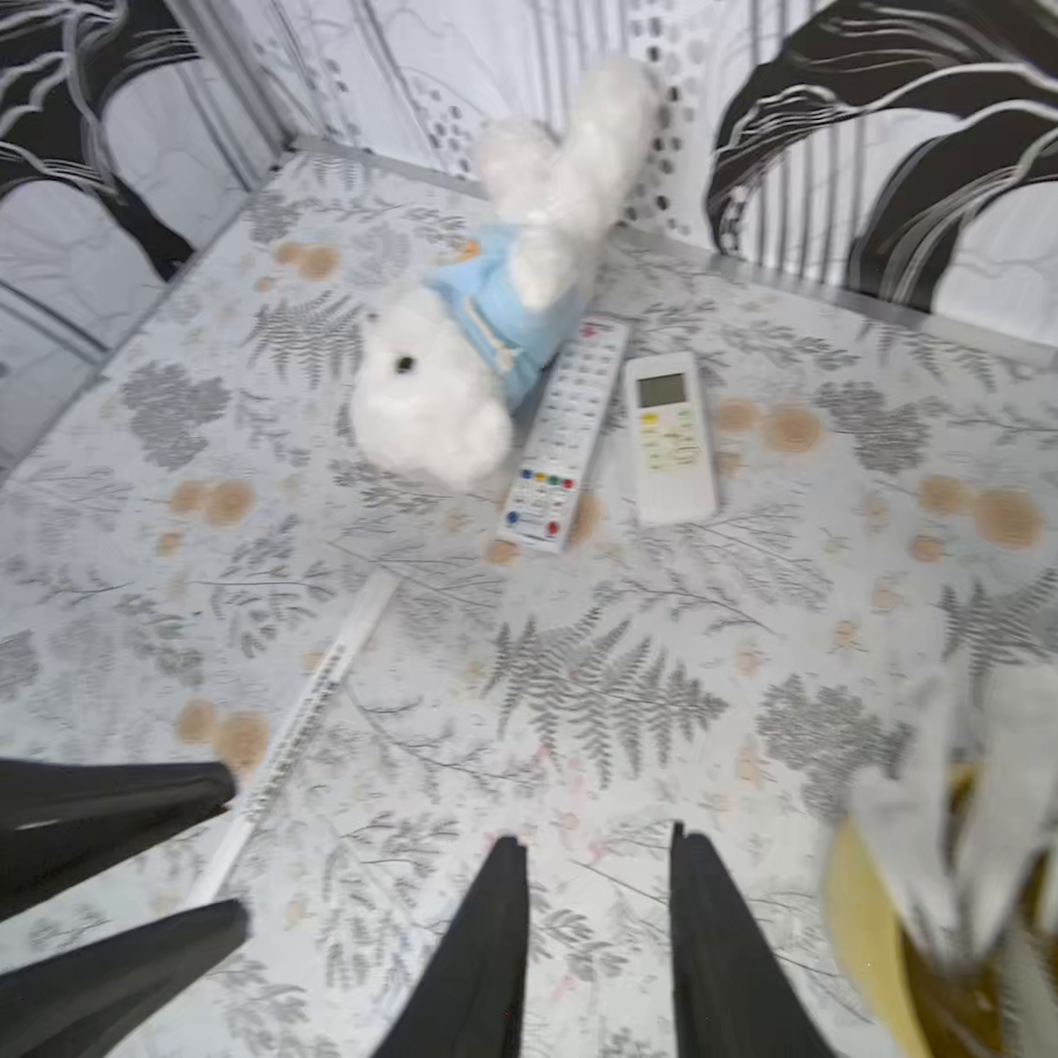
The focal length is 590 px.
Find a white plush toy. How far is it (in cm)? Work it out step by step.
Position in the image: (469, 332)
Edges: (392, 471), (619, 58)
Size in the image = sqrt((619 - 392)**2 + (471 - 58)**2) = 471 px
Actual size ~ 29.8 cm
Distance = focal length * actual size / size in the image = 590 * 29.8 / 471 = 37.3 cm
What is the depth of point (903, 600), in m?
0.37
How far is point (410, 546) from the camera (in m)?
0.44
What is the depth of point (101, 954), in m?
0.13
